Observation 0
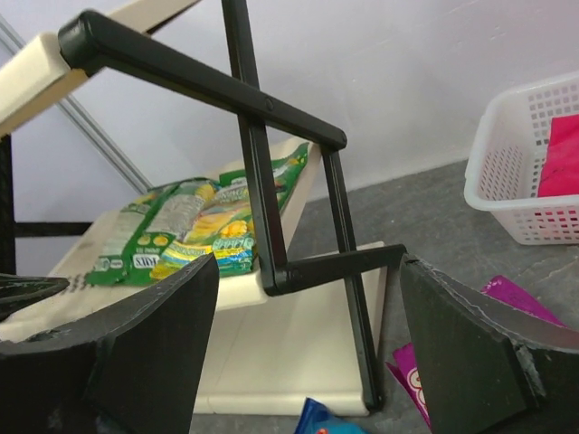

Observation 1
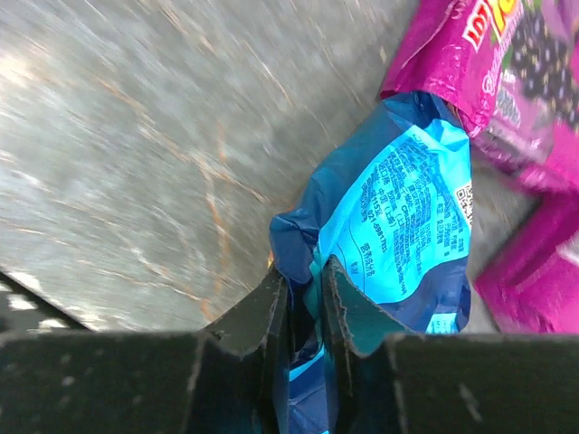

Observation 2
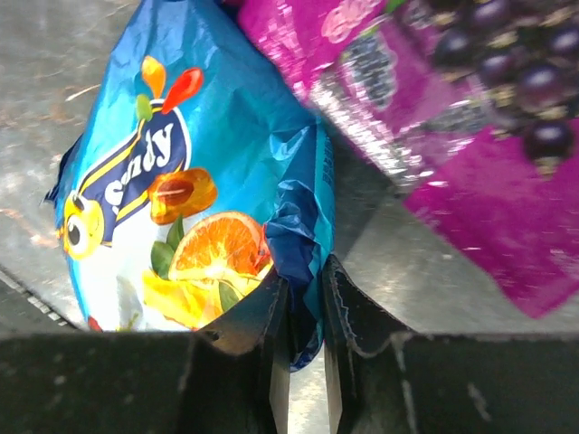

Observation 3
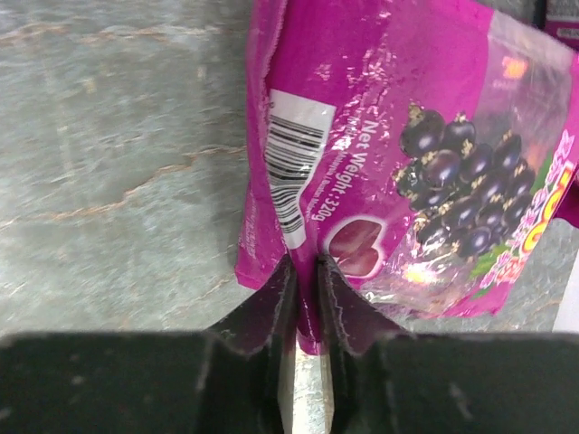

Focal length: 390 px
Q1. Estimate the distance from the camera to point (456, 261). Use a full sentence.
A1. The range from the camera to point (456, 261) is 15.8 centimeters.

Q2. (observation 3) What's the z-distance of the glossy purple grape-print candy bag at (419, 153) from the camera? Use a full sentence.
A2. The distance from the camera to the glossy purple grape-print candy bag at (419, 153) is 12.9 centimeters.

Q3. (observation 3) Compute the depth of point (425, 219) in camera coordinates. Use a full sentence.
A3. The photo places point (425, 219) at a depth of 14.1 centimeters.

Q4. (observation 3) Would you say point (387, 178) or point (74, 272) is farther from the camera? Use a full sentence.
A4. In terms of distance to the camera, between point (387, 178) and point (74, 272) the larger belongs to point (74, 272).

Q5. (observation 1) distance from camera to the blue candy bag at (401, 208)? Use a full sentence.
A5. The z-distance from the camera to the blue candy bag at (401, 208) is 16.4 centimeters.

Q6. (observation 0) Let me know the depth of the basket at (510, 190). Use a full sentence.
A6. In camera coordinates, the basket at (510, 190) has a depth of 50.1 centimeters.

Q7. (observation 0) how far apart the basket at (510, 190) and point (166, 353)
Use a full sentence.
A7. The distance from the basket at (510, 190) to point (166, 353) is 52.1 centimeters.

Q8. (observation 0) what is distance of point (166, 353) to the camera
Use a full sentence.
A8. The camera sees point (166, 353) at a depth of 9.8 centimeters.

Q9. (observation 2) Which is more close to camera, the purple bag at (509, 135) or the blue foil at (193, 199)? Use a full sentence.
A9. From the camera's viewpoint, the closer of the purple bag at (509, 135) and the blue foil at (193, 199) is the purple bag.

